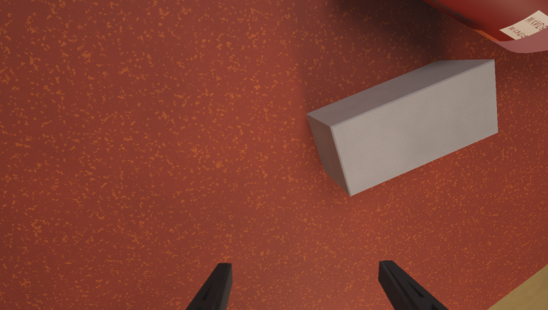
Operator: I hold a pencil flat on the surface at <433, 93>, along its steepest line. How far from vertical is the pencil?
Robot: ~90°
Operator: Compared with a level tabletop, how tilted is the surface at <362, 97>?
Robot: ~90°
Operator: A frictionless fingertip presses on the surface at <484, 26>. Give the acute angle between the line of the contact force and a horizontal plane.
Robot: ~3°
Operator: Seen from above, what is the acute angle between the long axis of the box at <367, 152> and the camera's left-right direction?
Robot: ~20°
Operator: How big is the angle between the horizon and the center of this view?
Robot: ~69°
